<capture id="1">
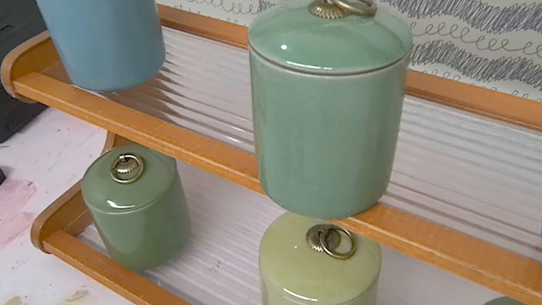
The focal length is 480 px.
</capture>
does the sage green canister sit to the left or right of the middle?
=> Left.
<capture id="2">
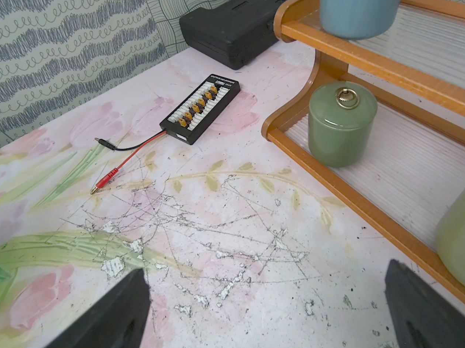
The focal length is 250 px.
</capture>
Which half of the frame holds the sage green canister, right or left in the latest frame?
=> Right.
